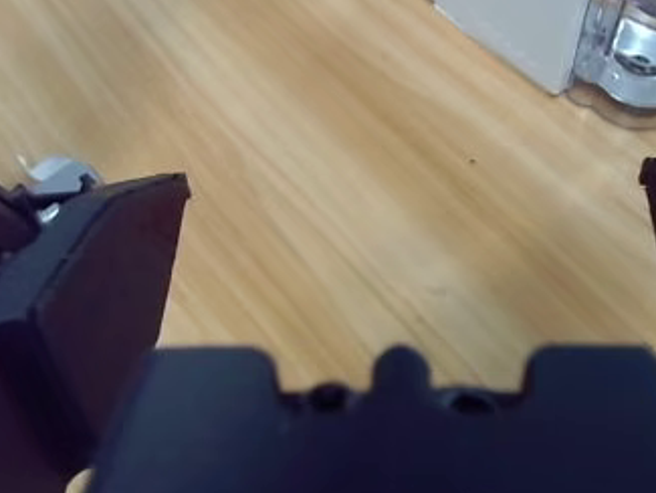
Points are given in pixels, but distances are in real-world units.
distance the spot at <334, 372> to the spot at <55, 174>: 23.9cm.
farther from viewpoint the spot at <55, 174> vs the spot at <334, 372>: The spot at <55, 174>.
distant one of the spot at <253, 67>, the spot at <548, 259>: The spot at <253, 67>.
depth reading for the spot at <65, 83>: 47.6cm.
sensor-to-spot at <196, 184> distance: 41.5cm.
